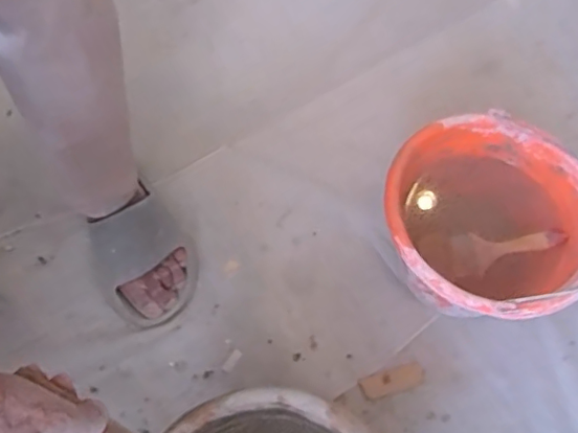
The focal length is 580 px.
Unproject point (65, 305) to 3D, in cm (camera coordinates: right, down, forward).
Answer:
(-28.3, 11.3, 73.9)

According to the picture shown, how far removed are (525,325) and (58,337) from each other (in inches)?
22.72

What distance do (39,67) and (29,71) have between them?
0.043 ft

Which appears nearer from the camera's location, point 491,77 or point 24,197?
point 24,197

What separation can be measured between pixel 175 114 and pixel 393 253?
0.381 m

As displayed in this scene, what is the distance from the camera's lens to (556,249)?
67.4 centimetres

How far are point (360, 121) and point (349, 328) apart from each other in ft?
1.023

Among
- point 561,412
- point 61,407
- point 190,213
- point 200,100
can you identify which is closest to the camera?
point 61,407

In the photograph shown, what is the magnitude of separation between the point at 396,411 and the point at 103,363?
14.00 inches

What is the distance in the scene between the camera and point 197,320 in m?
0.735

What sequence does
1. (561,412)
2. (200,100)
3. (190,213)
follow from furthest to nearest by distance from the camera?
(200,100) > (190,213) > (561,412)

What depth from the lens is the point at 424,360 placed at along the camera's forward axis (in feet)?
2.322

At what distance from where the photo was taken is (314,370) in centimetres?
70.2

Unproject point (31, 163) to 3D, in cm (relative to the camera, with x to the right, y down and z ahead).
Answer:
(-36.0, -7.4, 81.8)

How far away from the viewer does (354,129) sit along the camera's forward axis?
0.857m

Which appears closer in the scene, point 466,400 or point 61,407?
point 61,407

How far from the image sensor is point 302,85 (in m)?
0.901

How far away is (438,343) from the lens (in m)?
0.716

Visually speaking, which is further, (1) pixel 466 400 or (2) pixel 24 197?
(2) pixel 24 197

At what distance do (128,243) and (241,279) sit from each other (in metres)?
0.150

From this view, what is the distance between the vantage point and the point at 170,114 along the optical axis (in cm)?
87.1

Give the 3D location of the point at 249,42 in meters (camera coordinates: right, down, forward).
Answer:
(-0.064, -0.282, 0.945)

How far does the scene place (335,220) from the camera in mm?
801
